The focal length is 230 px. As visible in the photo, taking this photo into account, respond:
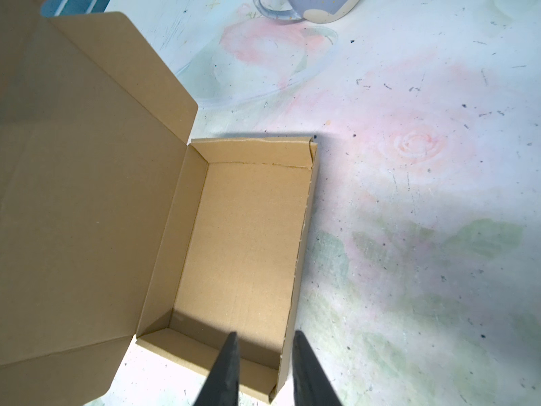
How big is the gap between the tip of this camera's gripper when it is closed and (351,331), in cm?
13.5

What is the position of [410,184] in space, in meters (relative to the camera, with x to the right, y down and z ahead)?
(0.128, -0.015, 0.216)

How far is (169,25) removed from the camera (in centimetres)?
42.4

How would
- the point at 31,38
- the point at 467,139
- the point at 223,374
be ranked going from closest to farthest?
the point at 223,374 → the point at 31,38 → the point at 467,139

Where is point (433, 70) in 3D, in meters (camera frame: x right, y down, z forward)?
(0.164, -0.125, 0.242)

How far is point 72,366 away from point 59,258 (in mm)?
76

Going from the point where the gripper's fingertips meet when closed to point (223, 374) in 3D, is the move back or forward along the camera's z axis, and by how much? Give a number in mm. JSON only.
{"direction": "back", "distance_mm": 24}

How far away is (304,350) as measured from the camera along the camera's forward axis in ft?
0.261

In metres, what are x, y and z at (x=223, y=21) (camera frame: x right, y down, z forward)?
(-0.076, -0.273, 0.376)

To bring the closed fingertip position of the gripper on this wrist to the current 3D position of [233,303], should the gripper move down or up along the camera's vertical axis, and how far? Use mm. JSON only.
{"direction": "down", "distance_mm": 44}

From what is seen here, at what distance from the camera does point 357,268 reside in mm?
208

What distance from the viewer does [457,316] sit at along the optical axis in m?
0.177

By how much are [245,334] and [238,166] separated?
0.171m

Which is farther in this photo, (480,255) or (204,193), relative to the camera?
(204,193)

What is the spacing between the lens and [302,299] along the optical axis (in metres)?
0.214

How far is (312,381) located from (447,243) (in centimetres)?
18.6

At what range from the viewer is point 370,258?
20.7cm

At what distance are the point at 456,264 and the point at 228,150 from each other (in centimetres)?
23.3

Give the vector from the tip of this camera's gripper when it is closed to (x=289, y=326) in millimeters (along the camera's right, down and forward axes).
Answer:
(21, 44, 98)

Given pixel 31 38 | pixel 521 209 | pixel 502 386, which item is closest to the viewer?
pixel 31 38

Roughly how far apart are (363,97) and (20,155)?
28.7 cm

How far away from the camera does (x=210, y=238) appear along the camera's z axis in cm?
26.3

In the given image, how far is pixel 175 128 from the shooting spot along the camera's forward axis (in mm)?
235

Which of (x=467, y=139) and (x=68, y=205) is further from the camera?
(x=467, y=139)

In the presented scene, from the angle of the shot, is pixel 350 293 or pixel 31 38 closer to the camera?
pixel 31 38

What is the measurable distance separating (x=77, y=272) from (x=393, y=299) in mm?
245

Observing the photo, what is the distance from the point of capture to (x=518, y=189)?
0.624 feet
